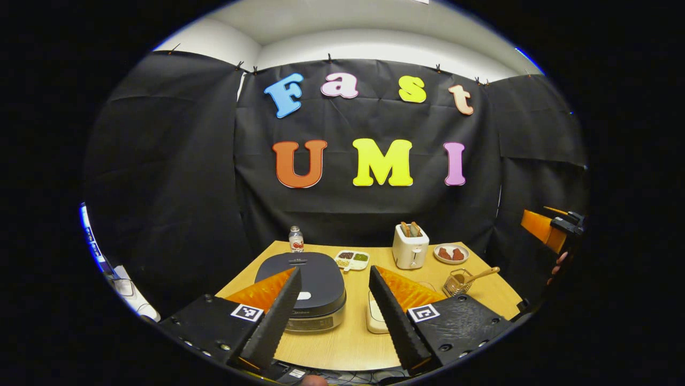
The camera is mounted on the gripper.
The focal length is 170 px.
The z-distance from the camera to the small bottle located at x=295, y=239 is 0.683m.
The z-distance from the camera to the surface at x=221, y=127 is 0.741m.
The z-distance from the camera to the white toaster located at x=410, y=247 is 0.604m.
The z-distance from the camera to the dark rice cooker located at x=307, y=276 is 0.341m.
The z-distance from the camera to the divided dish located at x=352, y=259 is 0.736m.
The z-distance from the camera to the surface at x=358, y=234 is 0.972m.
